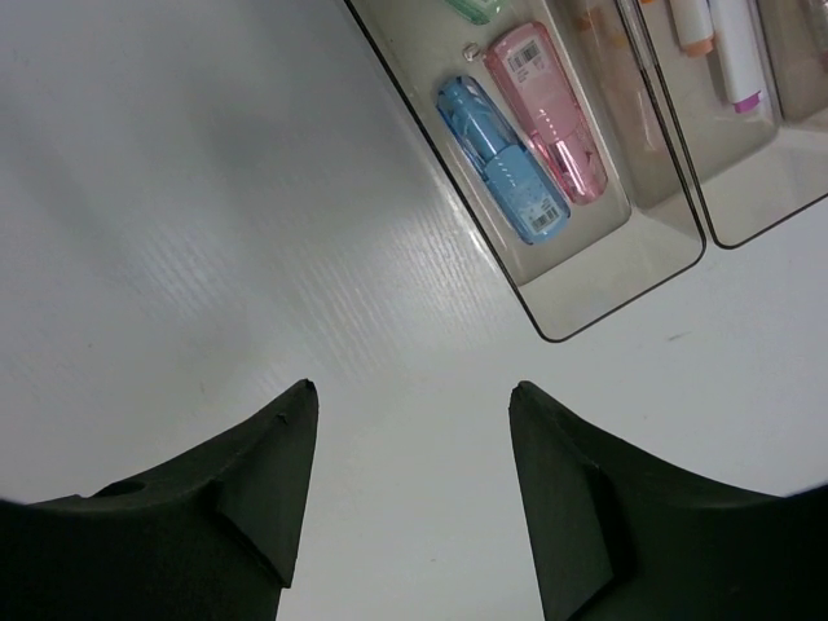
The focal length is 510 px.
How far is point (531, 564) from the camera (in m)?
0.370
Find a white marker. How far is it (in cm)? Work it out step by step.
Pixel: (738, 45)
Opposite edges: (720, 58), (757, 51)
Apparent size = √((757 - 720)² + (58 - 51)²) = 38 px
Actual size ≈ 1.6 cm
Distance = focal length · actual size / apparent size = 510 · 1.6 / 38 = 21.5 cm
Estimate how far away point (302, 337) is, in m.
0.269
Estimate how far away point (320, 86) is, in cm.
21.8
